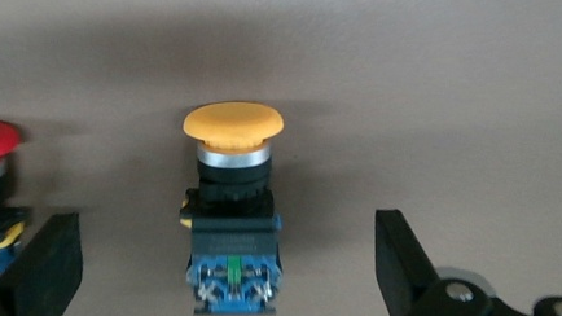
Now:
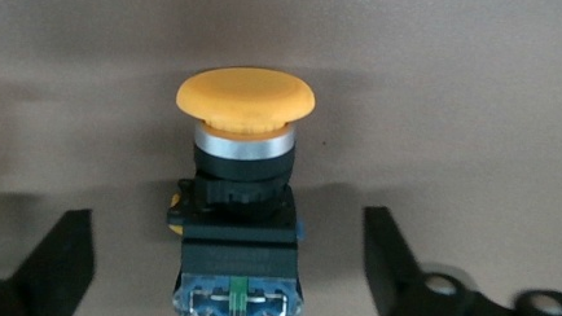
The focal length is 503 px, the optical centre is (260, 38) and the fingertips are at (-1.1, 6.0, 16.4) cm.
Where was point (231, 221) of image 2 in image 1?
[226, 214]
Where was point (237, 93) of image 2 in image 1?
[227, 121]
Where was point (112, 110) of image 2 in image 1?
[134, 138]
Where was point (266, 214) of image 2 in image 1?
[251, 208]
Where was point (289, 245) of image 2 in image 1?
[269, 230]
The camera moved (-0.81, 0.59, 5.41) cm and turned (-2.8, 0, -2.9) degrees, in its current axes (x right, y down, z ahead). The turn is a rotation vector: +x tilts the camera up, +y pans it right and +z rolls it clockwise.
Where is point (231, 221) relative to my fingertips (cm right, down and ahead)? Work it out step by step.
Match in image 1: (226, 214)
Lens distortion: small
With the camera's turn undone = (226, 214) rotated by (2.8, 0, 2.9) degrees = (218, 185)
Disparity in y = 185 − 221 = -36 px
Pixels from centre = 185 − 38 = 147 px
Depth = (focal length × move down − pixels from centre × move ahead) ÷ disparity = (503 × 0.59 − 147 × 5.41) ÷ (-36) = (296.77 − 795.27) ÷ (-36) = -498.5 ÷ (-36) = 13.8 cm
Right of the camera = (x − centre x) × depth ÷ focal length = (231 − 260) × 13.8 ÷ 503 = -0.8 cm
Down from the camera = (y − centre y) × depth ÷ focal length = (221 − 38) × 13.8 ÷ 503 = 5.0 cm
From the fingertips = (right, down, depth) − fingertips = (-0.8, 5.0, 13.8) − (-1.1, 6.0, 16.4) = (0.3, -1.0, -2.6) cm
Between the fingers? maybe
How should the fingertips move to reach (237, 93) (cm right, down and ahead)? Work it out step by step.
Match in image 1: (227, 121)
Lens distortion: small, but the point shifts too little to triangulate reliably
Estimated depth ≈ 14.5 cm
Right of the camera = (x − centre x) × depth ÷ focal length = (237 − 260) × 14.5 ÷ 503 = -0.7 cm
Down from the camera = (y − centre y) × depth ÷ focal length = (93 − 38) × 14.5 ÷ 503 = 1.6 cm
From the fingertips = (right, down, depth) − fingertips = (-0.7, 1.6, 14.5) − (-1.1, 6.0, 16.4) = (0.4, -4.4, -1.9) cm
Between the fingers? no
